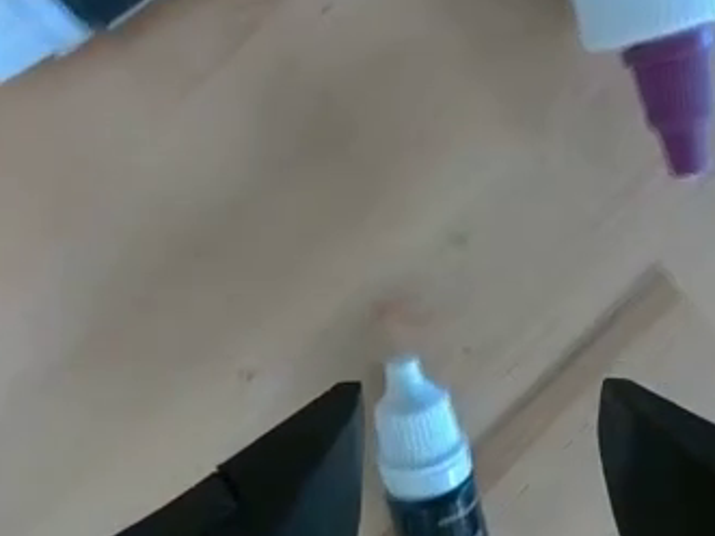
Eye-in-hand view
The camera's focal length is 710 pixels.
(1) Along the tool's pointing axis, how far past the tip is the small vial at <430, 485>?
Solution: About 0.016 m.
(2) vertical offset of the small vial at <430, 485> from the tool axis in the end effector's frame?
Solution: Down 0.024 m.
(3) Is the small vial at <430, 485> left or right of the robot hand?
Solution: Left.
